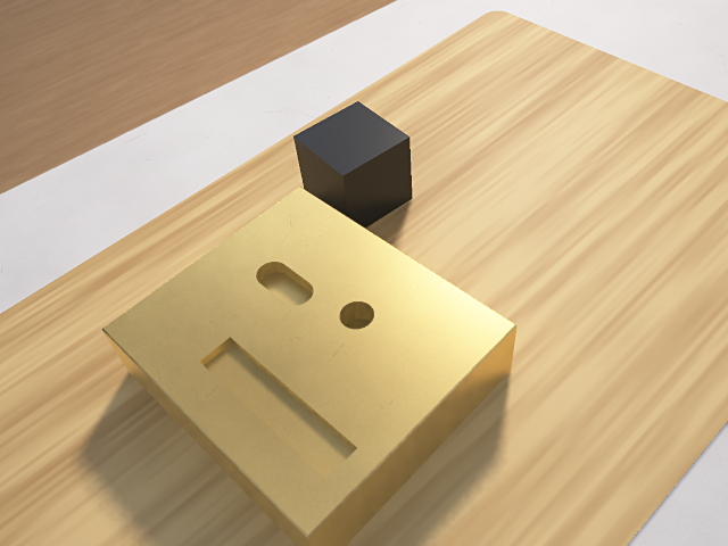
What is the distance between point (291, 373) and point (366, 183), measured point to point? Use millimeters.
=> 89
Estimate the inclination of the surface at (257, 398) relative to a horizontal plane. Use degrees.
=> 0
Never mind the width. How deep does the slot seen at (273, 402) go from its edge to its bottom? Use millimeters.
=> 3
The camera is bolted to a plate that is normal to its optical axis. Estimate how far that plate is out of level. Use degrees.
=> 41
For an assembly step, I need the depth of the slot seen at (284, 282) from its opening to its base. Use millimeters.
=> 6
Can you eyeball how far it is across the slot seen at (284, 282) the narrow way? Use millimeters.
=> 11
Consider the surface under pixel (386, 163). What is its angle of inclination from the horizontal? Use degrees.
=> 90
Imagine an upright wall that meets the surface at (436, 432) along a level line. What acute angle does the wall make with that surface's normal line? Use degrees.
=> 90
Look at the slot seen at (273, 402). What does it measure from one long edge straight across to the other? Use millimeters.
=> 12
